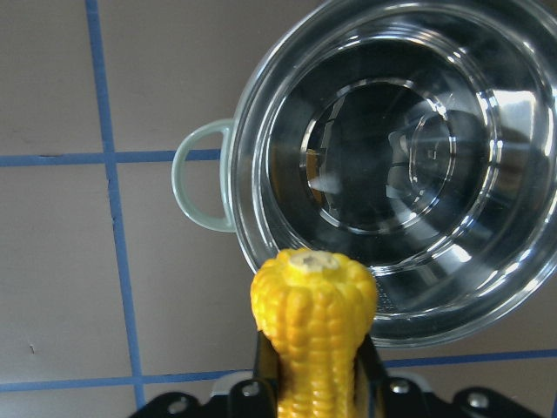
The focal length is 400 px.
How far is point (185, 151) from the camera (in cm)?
25.1
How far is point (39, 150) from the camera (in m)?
0.360
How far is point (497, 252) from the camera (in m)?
0.306
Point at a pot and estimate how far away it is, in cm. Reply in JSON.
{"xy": [389, 134], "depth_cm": 33.4}
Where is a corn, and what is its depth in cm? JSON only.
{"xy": [314, 298], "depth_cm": 13.8}
